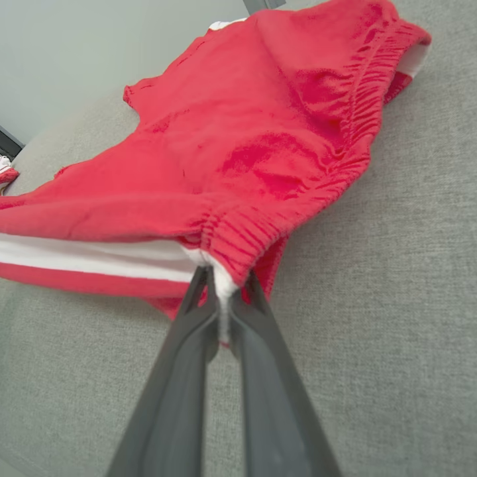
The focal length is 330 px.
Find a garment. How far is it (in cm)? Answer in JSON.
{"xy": [244, 153], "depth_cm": 17.1}
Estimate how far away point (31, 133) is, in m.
1.146
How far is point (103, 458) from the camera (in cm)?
18.1
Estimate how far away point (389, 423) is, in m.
0.118
